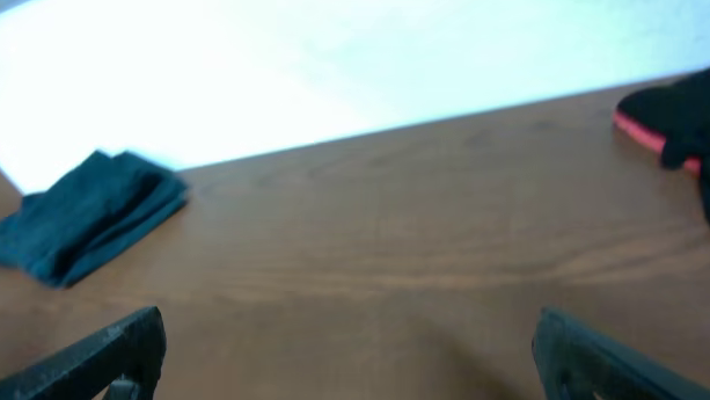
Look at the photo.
Question: the depth at the surface at (355, 62) (cm)? Use a full sentence.
Answer: Measured from the camera, the surface at (355, 62) is 56.6 centimetres away.

Question: Looking at this photo, what's the depth of the surface at (271, 321) (cm)? Use a full sentence.
Answer: Looking through the camera, the surface at (271, 321) is about 36.0 centimetres away.

Question: From the camera, how far is the surface at (99, 128) (cm)? Use a full sentence.
Answer: The depth of the surface at (99, 128) is 73.1 centimetres.

Question: Give me the direct distance from the surface at (355, 62) to the surface at (145, 373). In cm, please. Use a full sentence.
Answer: From the surface at (355, 62) to the surface at (145, 373) it is 54.3 centimetres.

Question: Tell me the distance from the viewpoint to the surface at (145, 373). In cm, please. Use a full sentence.
Answer: The scene depth at the surface at (145, 373) is 8.6 centimetres.

Question: Which has more distance from the camera: the surface at (101, 55) or the surface at (528, 174)? Use a full sentence.
Answer: As for the surface at (528, 174) and the surface at (101, 55), the farther away is the surface at (101, 55).

